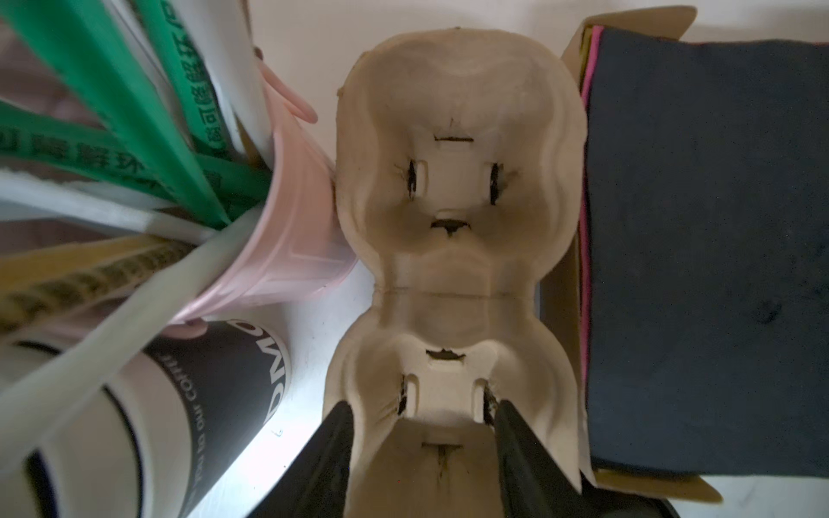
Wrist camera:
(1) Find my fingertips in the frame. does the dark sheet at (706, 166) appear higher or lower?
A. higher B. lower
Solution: A
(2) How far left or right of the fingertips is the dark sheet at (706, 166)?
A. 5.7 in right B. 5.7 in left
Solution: A
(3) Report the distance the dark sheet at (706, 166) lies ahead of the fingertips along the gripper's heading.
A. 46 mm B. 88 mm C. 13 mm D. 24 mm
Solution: B
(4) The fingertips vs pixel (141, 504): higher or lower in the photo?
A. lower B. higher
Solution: B
